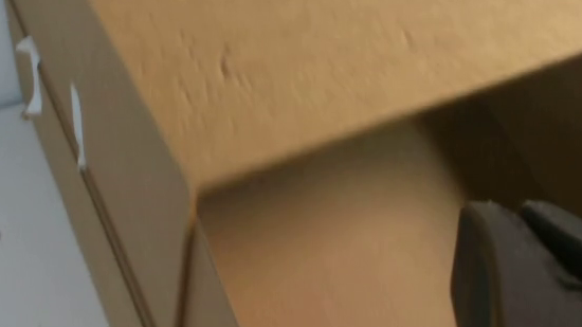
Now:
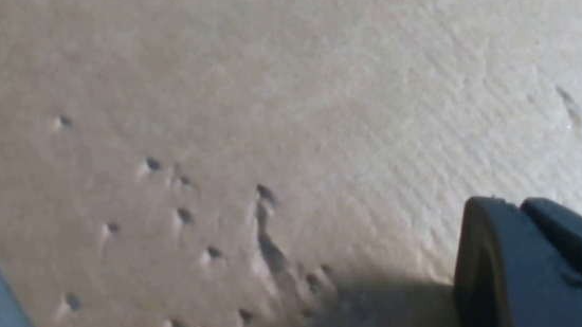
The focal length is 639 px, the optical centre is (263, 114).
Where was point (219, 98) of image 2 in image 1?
[222, 19]
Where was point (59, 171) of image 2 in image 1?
[155, 33]
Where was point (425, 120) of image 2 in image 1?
[320, 37]
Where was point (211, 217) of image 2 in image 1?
[209, 53]
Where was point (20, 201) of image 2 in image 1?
[141, 38]
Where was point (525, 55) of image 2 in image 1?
[390, 20]
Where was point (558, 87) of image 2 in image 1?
[405, 34]
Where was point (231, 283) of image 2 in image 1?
[212, 71]
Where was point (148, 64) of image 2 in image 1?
[195, 6]
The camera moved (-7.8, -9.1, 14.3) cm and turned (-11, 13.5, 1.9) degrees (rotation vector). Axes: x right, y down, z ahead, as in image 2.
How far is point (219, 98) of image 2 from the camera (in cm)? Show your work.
Match in image 1: (222, 19)
Lens distortion: small
Without the rotation = (222, 19) rotated by (11, -13.5, -1.9) degrees = (53, -116)
Disparity in y = -116 - 98 = -214 px
Pixels from centre = -116 - 114 = -230 px
Depth = (focal length * move down - pixels from centre * move ahead) / disparity = (639 * (-9.1) - (-230) * 14.3) / (-214) = (-5814.9 - (-3289)) / (-214) = -2525.9 / (-214) = 11.8 cm
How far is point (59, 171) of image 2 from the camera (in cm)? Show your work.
Match in image 1: (155, 33)
Lens distortion: small
Without the rotation = (155, 33) rotated by (11, -13.5, -1.9) degrees = (-24, -101)
Disparity in y = -101 - 171 = -272 px
Pixels from centre = -101 - 114 = -215 px
Depth = (focal length * move down - pixels from centre * move ahead) / disparity = (639 * (-9.1) - (-215) * 14.3) / (-272) = (-5814.9 - (-3074.5)) / (-272) = -2740.4 / (-272) = 10.1 cm
